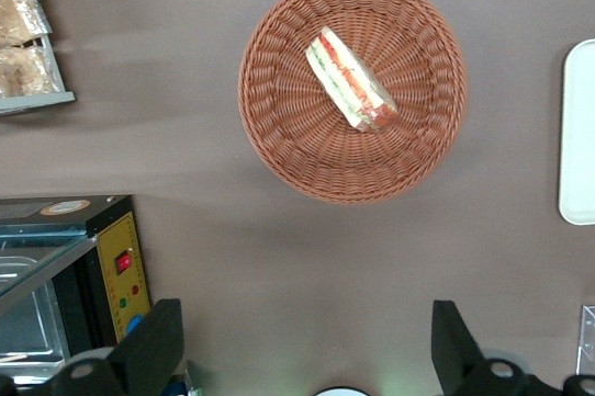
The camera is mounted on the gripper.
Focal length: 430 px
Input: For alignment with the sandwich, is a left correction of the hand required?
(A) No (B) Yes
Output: (A)
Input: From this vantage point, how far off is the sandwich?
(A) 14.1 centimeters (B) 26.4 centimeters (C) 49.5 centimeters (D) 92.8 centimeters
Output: (C)
